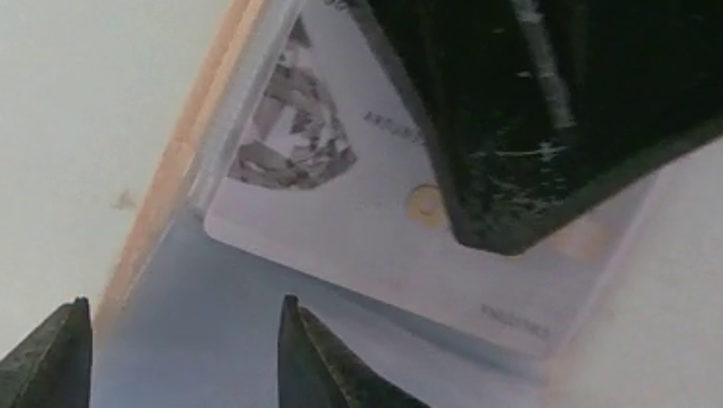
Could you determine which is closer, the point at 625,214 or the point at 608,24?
the point at 608,24

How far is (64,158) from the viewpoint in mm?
153

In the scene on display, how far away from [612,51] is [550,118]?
14 millimetres

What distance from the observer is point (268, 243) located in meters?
0.16

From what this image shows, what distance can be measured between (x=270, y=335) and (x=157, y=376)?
0.082 ft

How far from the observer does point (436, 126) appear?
0.13 m

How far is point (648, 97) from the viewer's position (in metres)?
0.12

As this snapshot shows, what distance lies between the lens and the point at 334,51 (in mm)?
158

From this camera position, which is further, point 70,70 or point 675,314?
point 675,314

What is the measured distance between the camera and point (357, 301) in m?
0.17

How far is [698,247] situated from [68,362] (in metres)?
0.15

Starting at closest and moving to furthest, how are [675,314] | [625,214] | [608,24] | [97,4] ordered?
[608,24]
[97,4]
[625,214]
[675,314]

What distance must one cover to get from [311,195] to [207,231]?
0.02 metres

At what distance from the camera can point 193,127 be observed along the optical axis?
16.1 cm

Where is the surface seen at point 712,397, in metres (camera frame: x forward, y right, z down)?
(0.221, 0.083, 0.047)

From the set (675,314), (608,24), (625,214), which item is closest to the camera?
(608,24)

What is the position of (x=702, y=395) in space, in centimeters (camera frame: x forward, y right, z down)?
(22.0, 8.0, 4.7)

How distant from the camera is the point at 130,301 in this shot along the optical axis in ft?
0.53

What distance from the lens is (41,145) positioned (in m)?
0.15

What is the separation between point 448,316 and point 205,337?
0.05 m

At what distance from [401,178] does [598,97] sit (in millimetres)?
56

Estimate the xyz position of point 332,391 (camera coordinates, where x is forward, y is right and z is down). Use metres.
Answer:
(0.103, -0.004, 0.023)

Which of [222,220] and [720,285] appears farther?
[720,285]
